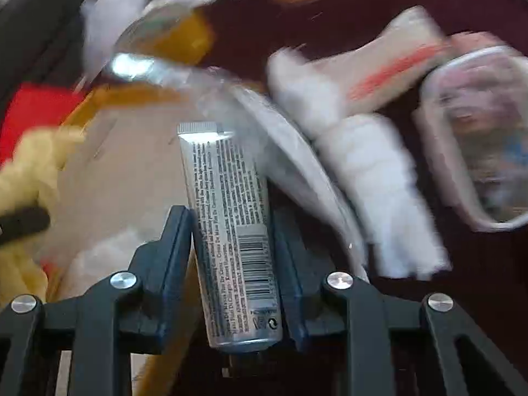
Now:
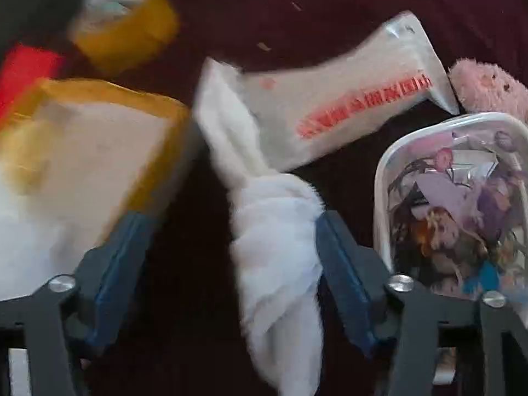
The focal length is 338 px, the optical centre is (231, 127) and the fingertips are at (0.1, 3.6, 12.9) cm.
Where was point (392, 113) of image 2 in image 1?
[416, 75]
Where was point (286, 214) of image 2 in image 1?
[379, 134]
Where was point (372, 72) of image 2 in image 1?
[398, 47]
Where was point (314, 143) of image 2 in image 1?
[364, 102]
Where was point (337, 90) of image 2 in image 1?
[374, 62]
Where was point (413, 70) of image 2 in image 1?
[426, 42]
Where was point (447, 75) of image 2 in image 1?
[450, 43]
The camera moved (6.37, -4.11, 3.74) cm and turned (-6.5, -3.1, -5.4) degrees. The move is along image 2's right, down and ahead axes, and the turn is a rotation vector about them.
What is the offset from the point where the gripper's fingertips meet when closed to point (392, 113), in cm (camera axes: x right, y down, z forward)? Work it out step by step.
In image 1: (416, 75)
Lens distortion: too large to triangulate
Depth by eye ≈ 16.4 cm
Right of the camera ≈ 8.5 cm
Down from the camera ≈ -0.7 cm
Offset = (right, down, depth) - fingertips = (8.5, -0.7, 16.4) - (0.1, 3.6, 12.9) = (8.4, -4.3, 3.5) cm
If I closed now, would that point be between the fingertips? no
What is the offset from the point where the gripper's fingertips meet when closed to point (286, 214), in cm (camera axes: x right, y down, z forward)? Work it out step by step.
In image 1: (379, 134)
Lens distortion: too large to triangulate
Depth by eye ≈ 12.5 cm
Right of the camera = (x - centre x) × depth / focal length = (286 - 231) × 12.5 / 338 = 2.0 cm
Down from the camera = (y - centre y) × depth / focal length = (214 - 127) × 12.5 / 338 = 3.2 cm
Offset = (right, down, depth) - fingertips = (2.0, 3.2, 12.5) - (0.1, 3.6, 12.9) = (1.9, -0.4, -0.4) cm
If I closed now, would that point be between the fingertips? maybe
